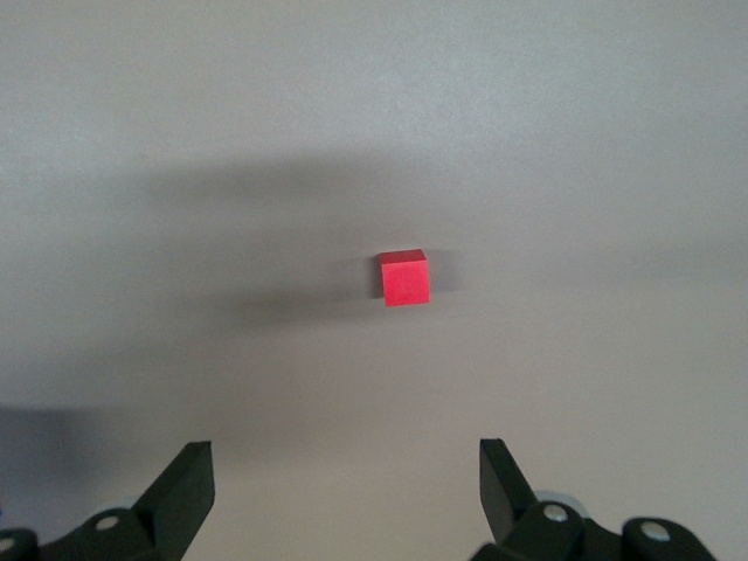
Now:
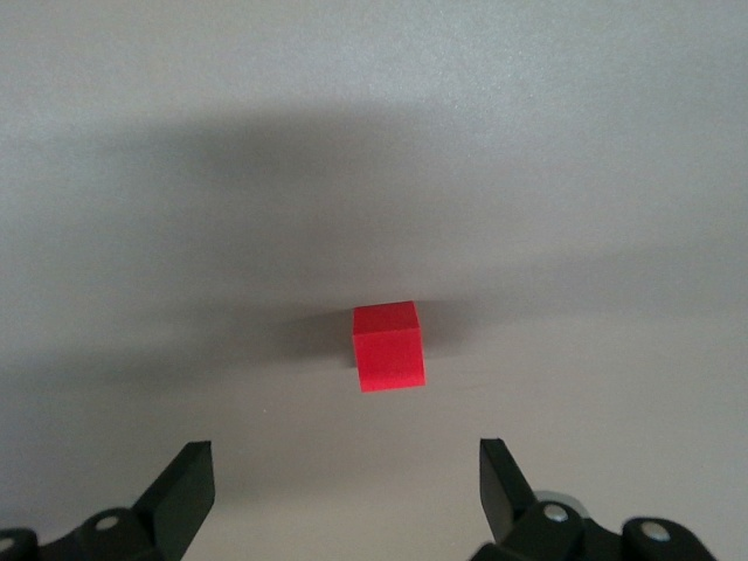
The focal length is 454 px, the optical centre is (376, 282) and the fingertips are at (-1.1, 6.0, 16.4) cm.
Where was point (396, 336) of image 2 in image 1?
[410, 265]
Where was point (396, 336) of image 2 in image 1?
[410, 266]
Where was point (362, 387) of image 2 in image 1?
[386, 302]
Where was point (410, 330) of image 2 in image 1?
[420, 261]
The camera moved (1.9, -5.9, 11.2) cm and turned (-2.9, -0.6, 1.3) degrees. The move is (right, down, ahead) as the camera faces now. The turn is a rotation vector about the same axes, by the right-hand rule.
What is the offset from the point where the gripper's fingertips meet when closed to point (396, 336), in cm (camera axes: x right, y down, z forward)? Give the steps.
Match in image 1: (410, 265)
Lens distortion: small
With the camera's turn undone = (410, 265) rotated by (2.9, 0.6, -1.3) degrees = (414, 241)
Parallax in y = 241 − 336 = -95 px
Pixels from centre = 241 − 282 = -41 px
Depth = (focal length × move down − pixels from centre × move ahead) / parallax = (454 × (-5.9) − (-41) × 11.2) / (-95) = (-2678.6 − (-459.2)) / (-95) = -2219.4 / (-95) = 23.4 cm
Right of the camera = (x − centre x) × depth / focal length = (396 − 376) × 23.4 / 454 = 1.0 cm
Down from the camera = (y − centre y) × depth / focal length = (336 − 282) × 23.4 / 454 = 2.8 cm
From the fingertips = (right, down, depth) − fingertips = (1.0, 2.8, 23.4) − (-1.1, 6.0, 16.4) = (2.1, -3.2, 7.0) cm
Is that point where the fingertips would close? no
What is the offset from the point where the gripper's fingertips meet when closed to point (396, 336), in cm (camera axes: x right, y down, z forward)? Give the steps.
Match in image 1: (410, 266)
Lens distortion: small
With the camera's turn undone = (410, 266) rotated by (2.9, 0.6, -1.3) degrees = (414, 242)
Parallax in y = 242 − 336 = -94 px
Pixels from centre = 242 − 282 = -40 px
Depth = (focal length × move down − pixels from centre × move ahead) / parallax = (454 × (-5.9) − (-40) × 11.2) / (-94) = (-2678.6 − (-448)) / (-94) = -2230.6 / (-94) = 23.7 cm
Right of the camera = (x − centre x) × depth / focal length = (396 − 376) × 23.7 / 454 = 1.0 cm
Down from the camera = (y − centre y) × depth / focal length = (336 − 282) × 23.7 / 454 = 2.8 cm
From the fingertips = (right, down, depth) − fingertips = (1.0, 2.8, 23.7) − (-1.1, 6.0, 16.4) = (2.1, -3.2, 7.3) cm
Is that point where the fingertips would close? no
